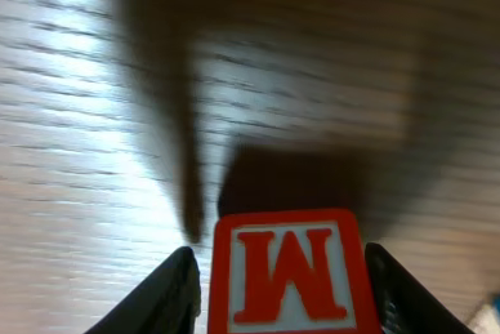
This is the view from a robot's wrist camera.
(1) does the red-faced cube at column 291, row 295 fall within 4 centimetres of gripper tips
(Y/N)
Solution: Y
